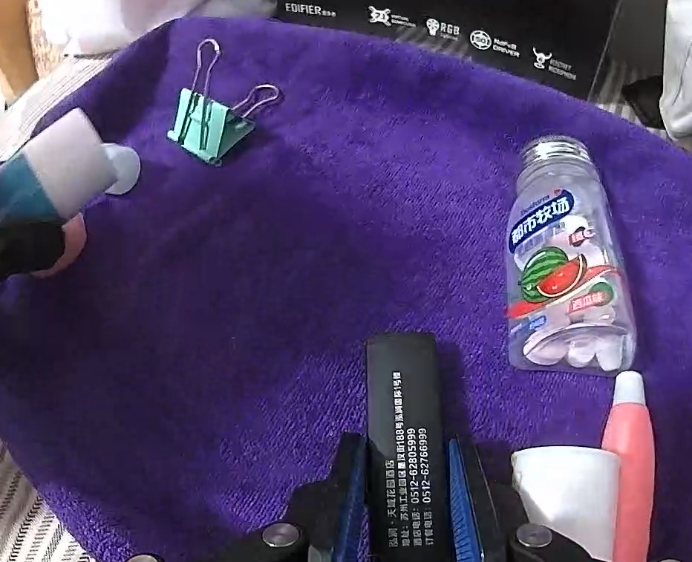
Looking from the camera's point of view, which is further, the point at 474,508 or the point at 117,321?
the point at 117,321

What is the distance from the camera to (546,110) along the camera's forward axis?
155 mm

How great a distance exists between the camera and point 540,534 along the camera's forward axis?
68 millimetres

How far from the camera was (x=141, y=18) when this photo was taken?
0.251 metres

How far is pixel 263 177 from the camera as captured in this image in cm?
18.4

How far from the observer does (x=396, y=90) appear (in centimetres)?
18.5

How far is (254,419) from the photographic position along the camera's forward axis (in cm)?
13.0

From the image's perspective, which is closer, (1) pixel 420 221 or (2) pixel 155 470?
(2) pixel 155 470

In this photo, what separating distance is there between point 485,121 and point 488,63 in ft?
0.262

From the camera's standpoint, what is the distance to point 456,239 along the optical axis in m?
0.157

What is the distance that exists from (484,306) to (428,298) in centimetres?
1.8

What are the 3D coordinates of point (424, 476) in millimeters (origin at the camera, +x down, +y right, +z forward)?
(49, 19, 105)

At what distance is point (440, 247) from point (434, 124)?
6.1cm

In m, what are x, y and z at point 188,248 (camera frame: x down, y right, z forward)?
(-0.013, -0.060, 0.168)

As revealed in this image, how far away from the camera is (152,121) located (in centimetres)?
22.0

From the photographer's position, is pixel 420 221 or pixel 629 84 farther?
pixel 629 84

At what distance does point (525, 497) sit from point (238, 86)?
0.221 meters

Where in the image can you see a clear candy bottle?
[566,266]
